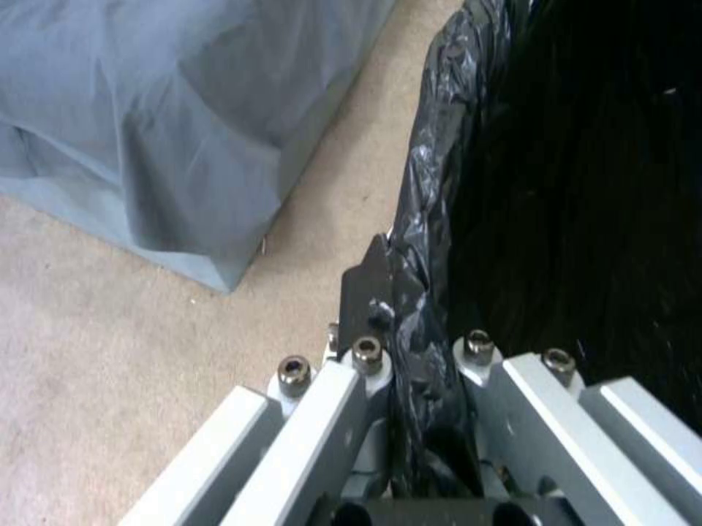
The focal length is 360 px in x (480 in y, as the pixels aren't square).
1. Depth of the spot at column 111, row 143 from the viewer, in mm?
Looks like 351 mm.
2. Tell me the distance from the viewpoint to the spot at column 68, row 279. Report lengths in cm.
It's roughly 63.8 cm from the lens.
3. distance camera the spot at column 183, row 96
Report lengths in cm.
Approximately 33.6 cm.
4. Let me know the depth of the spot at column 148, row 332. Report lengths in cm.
About 54.9 cm.
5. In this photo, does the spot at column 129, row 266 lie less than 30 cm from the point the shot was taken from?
no
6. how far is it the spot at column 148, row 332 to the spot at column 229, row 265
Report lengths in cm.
About 16.0 cm apart.
